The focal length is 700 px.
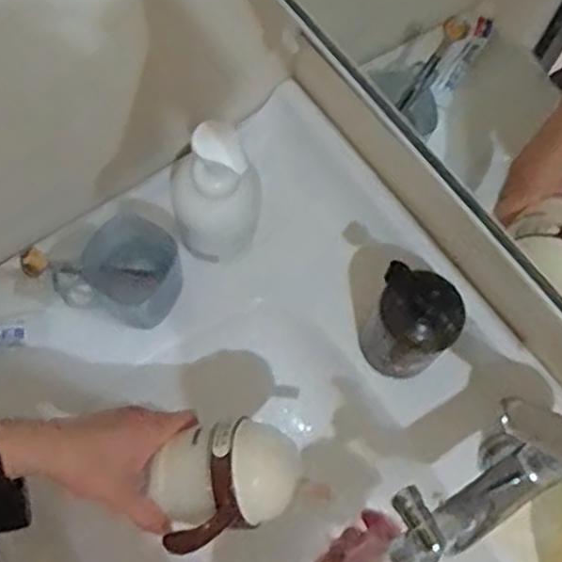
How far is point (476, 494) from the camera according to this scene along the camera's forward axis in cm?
53.4

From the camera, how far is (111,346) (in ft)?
2.191

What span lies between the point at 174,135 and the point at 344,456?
0.356 meters

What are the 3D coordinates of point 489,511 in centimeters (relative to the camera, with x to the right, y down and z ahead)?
(14.3, 15.8, 53.0)

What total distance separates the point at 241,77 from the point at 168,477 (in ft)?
1.146

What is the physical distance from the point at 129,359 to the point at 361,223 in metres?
0.259

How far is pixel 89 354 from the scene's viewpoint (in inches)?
26.17

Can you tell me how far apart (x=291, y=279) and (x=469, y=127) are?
0.278 meters

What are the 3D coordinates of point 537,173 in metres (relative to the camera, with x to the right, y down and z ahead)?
(0.230, -0.100, 0.647)

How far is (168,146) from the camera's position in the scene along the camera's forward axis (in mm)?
657

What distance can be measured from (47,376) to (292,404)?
0.815ft

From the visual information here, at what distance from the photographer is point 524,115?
0.804 metres

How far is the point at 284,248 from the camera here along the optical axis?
69.8 centimetres

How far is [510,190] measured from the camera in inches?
26.18

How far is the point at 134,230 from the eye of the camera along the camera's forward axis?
2.067 ft

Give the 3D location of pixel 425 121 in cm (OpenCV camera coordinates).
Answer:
(13.8, -15.7, 68.0)

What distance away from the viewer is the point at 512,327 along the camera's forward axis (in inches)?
25.03
